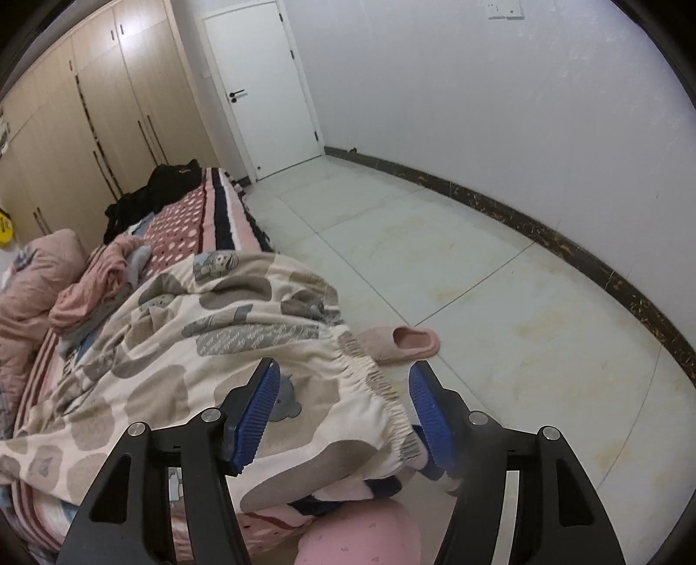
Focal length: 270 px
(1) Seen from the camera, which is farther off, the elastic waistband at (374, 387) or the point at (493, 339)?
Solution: the point at (493, 339)
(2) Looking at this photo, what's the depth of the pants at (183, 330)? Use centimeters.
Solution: roughly 25.2 cm
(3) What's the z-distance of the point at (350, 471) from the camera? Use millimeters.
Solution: roughly 163 mm
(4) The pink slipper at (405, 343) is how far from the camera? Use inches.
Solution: roughly 30.9 in
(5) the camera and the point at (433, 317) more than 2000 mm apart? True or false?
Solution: false
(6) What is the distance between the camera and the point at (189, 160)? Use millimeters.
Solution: roughly 1648 mm
